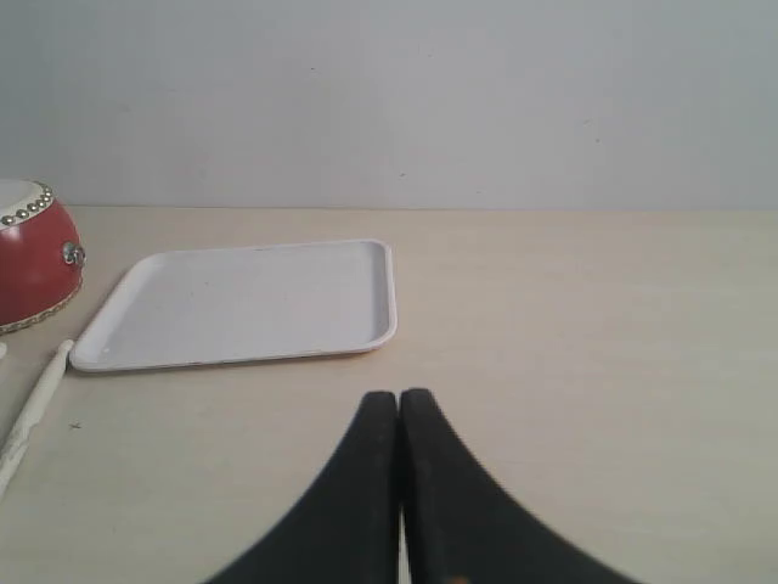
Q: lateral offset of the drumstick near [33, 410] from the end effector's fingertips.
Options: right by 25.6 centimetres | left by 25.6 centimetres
left by 25.6 centimetres
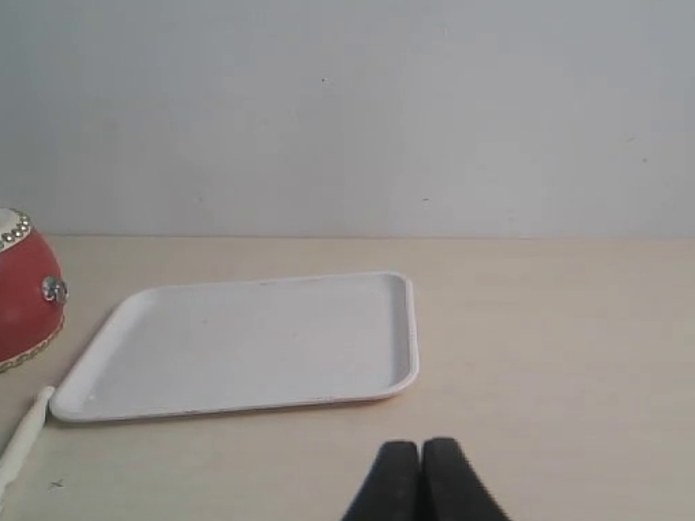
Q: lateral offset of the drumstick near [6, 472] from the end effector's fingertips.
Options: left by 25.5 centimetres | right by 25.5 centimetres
left by 25.5 centimetres
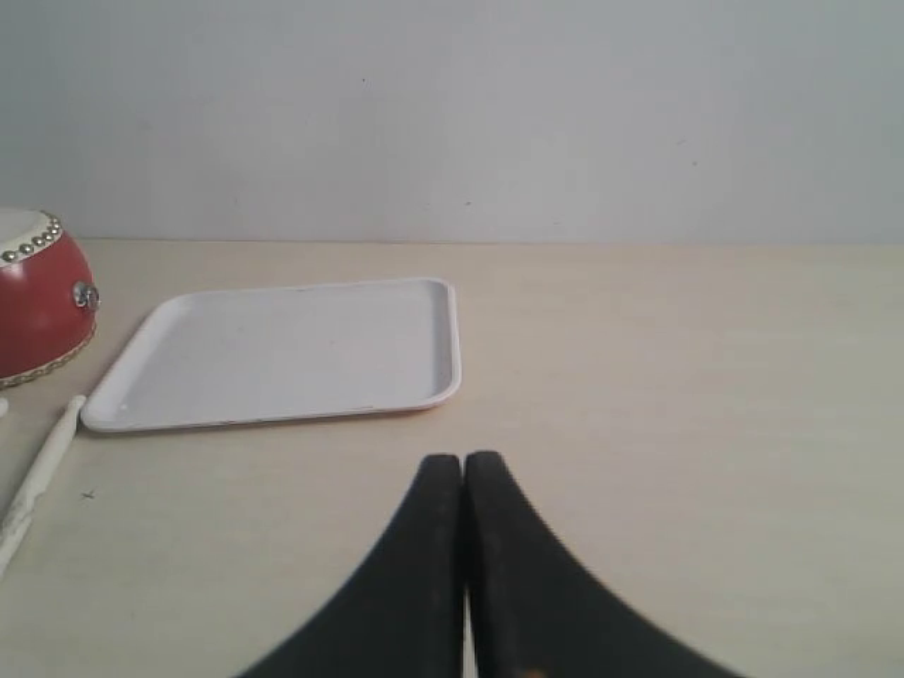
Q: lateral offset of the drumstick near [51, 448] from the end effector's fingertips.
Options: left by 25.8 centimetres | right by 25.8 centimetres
left by 25.8 centimetres
